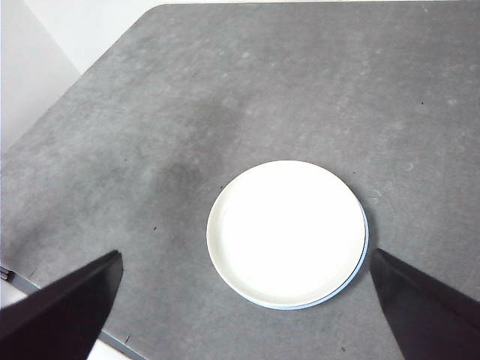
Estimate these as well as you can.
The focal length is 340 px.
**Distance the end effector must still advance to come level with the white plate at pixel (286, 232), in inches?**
11.8 in.

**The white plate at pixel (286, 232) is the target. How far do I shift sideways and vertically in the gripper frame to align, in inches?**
Right: 2.2 in and down: 6.4 in.

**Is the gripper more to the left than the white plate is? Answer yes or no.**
Yes.

